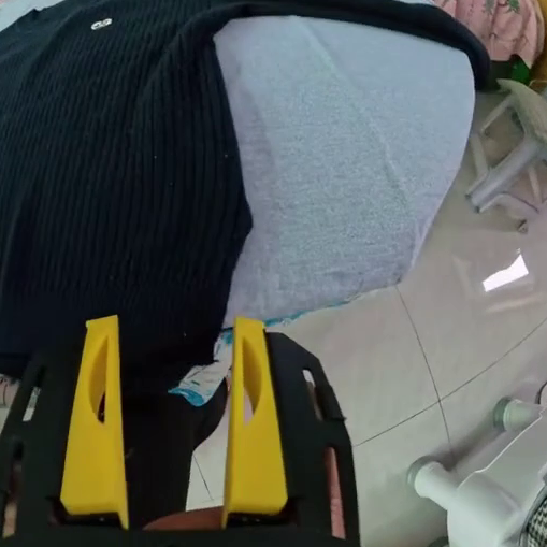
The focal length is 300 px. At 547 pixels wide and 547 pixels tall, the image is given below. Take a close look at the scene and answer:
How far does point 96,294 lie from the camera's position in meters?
0.199

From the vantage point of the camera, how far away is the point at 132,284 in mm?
205

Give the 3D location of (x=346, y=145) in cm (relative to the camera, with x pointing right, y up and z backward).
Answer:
(7.1, 11.6, -27.0)

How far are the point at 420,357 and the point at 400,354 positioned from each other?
0.318ft

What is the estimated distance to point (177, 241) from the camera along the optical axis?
0.715 feet

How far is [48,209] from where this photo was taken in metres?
0.219

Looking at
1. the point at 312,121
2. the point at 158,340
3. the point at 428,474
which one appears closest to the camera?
the point at 158,340

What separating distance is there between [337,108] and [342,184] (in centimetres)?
9.4

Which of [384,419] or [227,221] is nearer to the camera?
[227,221]

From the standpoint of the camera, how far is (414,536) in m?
0.927

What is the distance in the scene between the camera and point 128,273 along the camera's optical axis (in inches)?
8.17

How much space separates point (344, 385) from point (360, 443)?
23.5 centimetres

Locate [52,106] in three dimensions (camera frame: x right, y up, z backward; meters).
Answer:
(-0.237, 0.216, -0.264)

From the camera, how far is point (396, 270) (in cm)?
24.6

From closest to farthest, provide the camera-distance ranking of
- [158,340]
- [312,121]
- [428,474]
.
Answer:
1. [158,340]
2. [312,121]
3. [428,474]

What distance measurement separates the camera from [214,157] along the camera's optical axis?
24.4 centimetres

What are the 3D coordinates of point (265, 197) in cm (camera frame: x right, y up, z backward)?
(-0.4, 6.2, -24.6)

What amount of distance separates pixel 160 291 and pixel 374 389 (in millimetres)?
1079

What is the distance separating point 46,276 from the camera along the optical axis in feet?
0.652

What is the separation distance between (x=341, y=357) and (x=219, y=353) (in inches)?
38.22

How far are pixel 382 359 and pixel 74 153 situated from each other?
1.153 meters

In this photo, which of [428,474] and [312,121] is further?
[428,474]

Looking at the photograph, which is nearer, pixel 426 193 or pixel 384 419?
pixel 426 193
